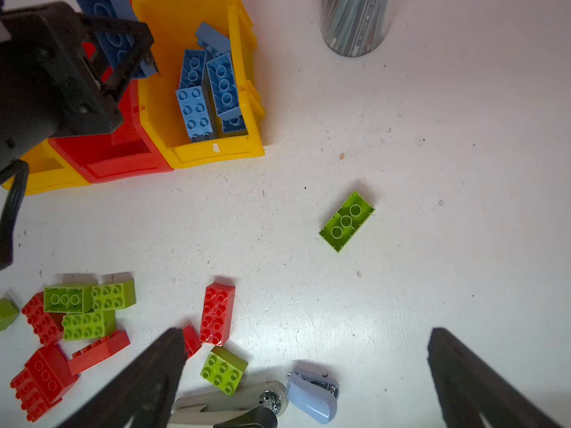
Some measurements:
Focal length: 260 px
Query: Which half of the frame is the worse place to drop a tool that must not touch the green lego at column 94, row 325, right or left?
(A) right (B) left
Result: (B) left
Query: Would turning the camera to the right make the green lego at column 94, row 325 drift toward the edge of the frame?
(A) yes (B) no
Result: (A) yes
